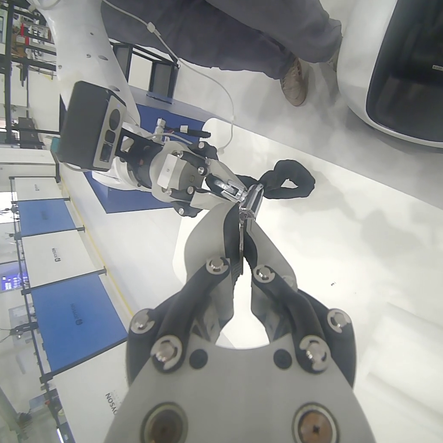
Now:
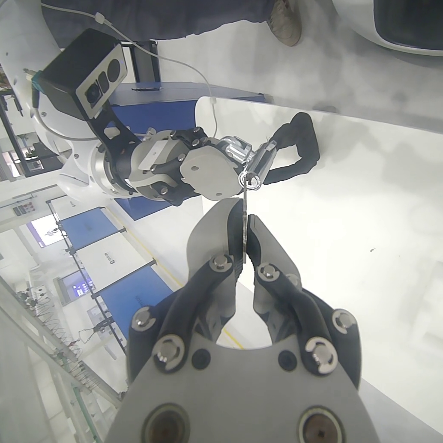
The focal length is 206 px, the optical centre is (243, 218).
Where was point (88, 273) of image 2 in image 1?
[26, 267]
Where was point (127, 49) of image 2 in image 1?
[150, 62]
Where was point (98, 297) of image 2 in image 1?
[28, 295]
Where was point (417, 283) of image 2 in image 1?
[368, 322]
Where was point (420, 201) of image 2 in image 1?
[379, 244]
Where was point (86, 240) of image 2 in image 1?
[37, 230]
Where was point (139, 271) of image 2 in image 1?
[84, 277]
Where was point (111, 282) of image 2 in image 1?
[48, 282]
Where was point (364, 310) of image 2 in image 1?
hidden
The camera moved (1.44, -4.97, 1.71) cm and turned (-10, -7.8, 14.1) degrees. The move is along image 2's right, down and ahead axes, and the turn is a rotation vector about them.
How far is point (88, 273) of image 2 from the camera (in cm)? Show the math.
Match in image 1: (26, 267)
Lens distortion: too large to triangulate
Estimated depth: about 374.9 cm
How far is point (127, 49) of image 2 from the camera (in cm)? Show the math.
Match in image 1: (150, 62)
Lens distortion: too large to triangulate
Estimated depth: about 168.9 cm
